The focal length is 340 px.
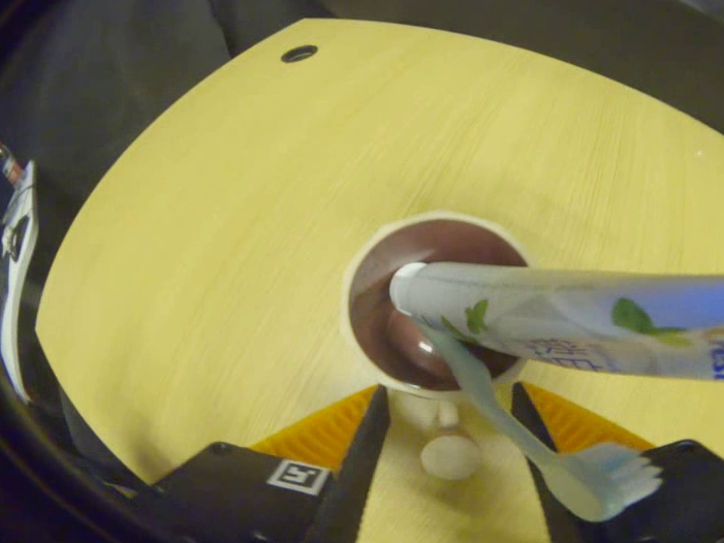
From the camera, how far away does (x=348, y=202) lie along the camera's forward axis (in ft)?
0.835

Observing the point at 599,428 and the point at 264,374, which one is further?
the point at 264,374

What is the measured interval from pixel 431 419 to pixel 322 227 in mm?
171

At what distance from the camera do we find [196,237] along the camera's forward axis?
0.275m

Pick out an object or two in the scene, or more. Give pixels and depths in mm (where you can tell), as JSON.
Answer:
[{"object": "wooden table", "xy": [225, 204], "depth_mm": 280}, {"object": "cup", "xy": [396, 344]}, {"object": "toothpaste tube", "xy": [618, 333]}, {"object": "pale toothbrush", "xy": [505, 432]}]

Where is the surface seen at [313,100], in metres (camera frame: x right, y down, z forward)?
(-0.064, -0.200, 0.311)

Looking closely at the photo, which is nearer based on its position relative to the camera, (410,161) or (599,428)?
(599,428)

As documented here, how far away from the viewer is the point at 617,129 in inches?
9.12

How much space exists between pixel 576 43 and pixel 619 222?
267 millimetres

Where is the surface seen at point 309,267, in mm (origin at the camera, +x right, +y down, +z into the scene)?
(-39, -2, 242)

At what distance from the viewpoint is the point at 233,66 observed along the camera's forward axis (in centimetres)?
39.0

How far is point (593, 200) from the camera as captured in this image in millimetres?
214

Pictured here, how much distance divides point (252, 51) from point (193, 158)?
0.858 feet

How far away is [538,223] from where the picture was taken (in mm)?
218

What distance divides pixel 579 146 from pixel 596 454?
0.289 metres

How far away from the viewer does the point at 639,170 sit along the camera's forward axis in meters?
0.213

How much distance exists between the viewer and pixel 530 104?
0.851 ft

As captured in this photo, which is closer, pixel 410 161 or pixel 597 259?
pixel 597 259
